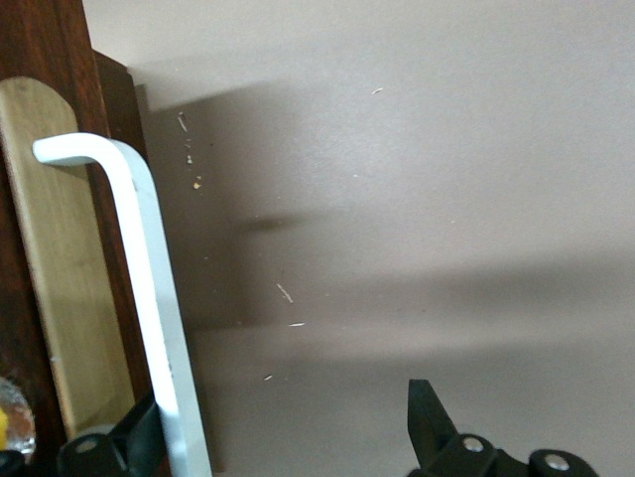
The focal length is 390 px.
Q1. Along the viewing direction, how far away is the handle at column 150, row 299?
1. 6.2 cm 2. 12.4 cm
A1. 2.

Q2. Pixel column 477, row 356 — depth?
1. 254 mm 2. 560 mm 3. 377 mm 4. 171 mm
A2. 1.

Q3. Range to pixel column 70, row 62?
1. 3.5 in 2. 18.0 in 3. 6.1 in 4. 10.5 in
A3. 3.

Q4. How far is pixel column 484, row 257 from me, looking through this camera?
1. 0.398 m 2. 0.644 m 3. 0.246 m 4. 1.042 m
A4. 3.

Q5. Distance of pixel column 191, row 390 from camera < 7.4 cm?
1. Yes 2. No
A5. 2.

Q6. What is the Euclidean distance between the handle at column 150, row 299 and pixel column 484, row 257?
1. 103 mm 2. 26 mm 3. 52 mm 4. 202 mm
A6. 4.

